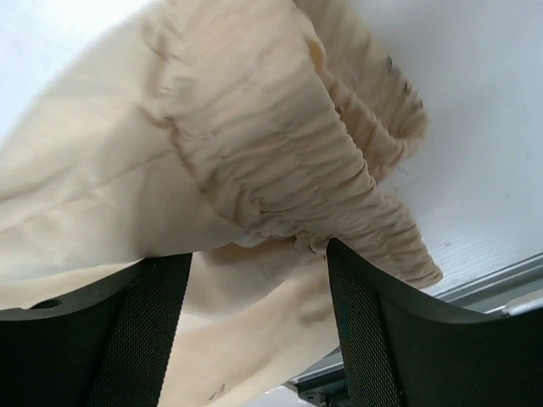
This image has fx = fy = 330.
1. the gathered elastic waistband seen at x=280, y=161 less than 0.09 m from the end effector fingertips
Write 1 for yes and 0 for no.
1
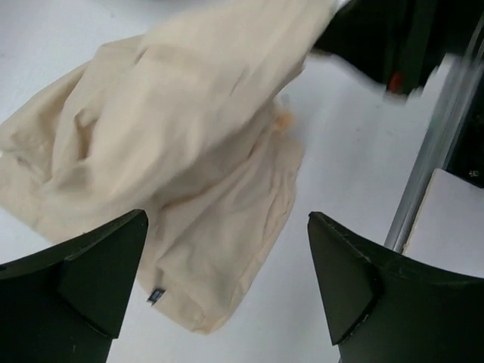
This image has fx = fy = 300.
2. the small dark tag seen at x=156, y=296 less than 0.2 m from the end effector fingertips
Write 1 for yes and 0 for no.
0
